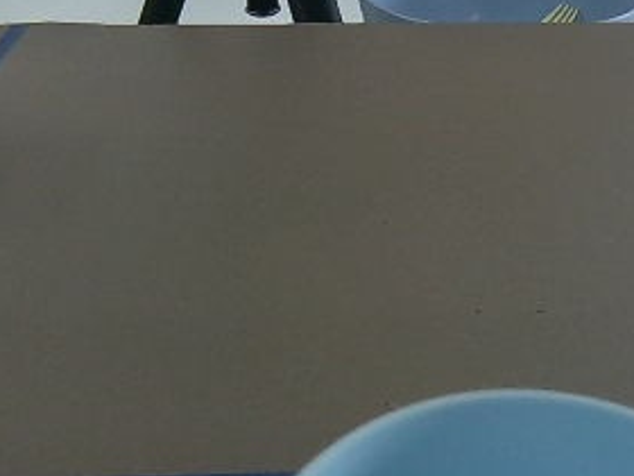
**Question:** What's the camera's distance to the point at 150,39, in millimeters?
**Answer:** ~614 millimeters

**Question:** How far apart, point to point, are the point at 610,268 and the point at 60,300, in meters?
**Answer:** ~0.195 meters

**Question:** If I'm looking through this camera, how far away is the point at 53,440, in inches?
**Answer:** ~12.1 inches

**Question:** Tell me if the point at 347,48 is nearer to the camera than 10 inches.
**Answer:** nope

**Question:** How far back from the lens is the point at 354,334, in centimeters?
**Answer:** ~34.8 centimeters

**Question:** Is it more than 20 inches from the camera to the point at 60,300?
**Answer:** nope

